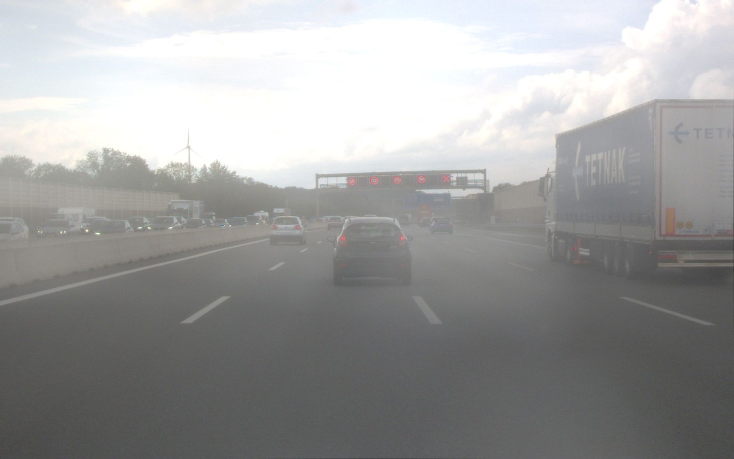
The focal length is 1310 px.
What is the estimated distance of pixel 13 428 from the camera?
30.8ft

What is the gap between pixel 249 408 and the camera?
10.3m

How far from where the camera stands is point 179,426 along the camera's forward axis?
937 centimetres

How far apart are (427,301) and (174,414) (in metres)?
12.6

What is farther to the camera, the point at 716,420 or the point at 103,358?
the point at 103,358

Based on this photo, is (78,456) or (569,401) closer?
(78,456)

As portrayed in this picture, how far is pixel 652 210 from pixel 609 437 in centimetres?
2102

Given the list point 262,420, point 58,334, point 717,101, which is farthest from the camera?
point 717,101

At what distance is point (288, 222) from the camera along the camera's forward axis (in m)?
65.2

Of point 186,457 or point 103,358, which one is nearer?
point 186,457

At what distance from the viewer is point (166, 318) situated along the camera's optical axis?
19.1 metres

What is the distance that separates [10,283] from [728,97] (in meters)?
15.1

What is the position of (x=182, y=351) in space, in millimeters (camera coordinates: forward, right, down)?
(14407, -2004, 1385)

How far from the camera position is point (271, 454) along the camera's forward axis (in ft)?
27.1

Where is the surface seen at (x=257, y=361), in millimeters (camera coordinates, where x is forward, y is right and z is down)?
(13410, -1094, 1391)

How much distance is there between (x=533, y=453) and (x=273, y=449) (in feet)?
5.52

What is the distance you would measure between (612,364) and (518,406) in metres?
3.14

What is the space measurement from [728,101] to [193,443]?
2052cm

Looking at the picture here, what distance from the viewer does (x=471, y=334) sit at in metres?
16.5

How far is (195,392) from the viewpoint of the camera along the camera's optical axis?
1123 centimetres

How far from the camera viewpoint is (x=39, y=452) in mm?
8346

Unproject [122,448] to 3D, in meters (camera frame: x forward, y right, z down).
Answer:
(8.51, -1.57, 1.44)

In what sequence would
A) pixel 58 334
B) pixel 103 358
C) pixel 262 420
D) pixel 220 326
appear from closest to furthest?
pixel 262 420 → pixel 103 358 → pixel 58 334 → pixel 220 326
